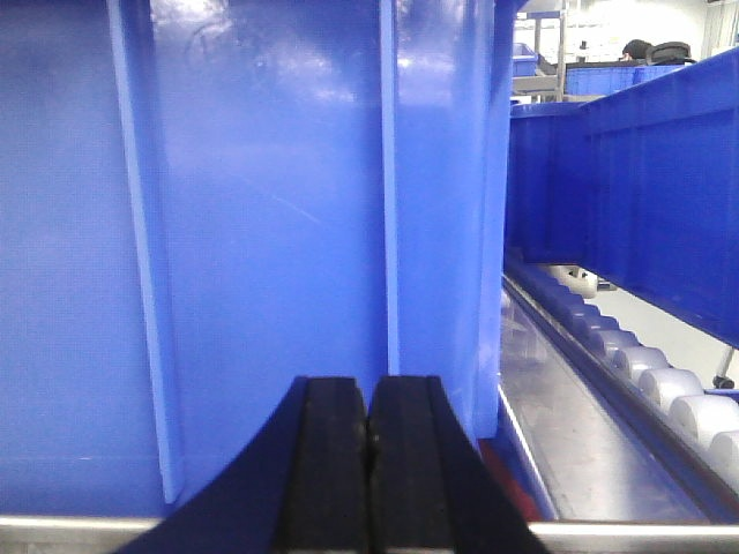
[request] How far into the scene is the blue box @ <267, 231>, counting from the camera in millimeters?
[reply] approximately 178 mm
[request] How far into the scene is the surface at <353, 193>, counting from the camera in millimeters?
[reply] approximately 172 mm
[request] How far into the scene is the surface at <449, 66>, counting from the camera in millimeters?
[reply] approximately 171 mm
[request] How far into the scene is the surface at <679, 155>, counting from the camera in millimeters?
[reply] approximately 388 mm
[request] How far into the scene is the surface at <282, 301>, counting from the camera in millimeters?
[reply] approximately 185 mm
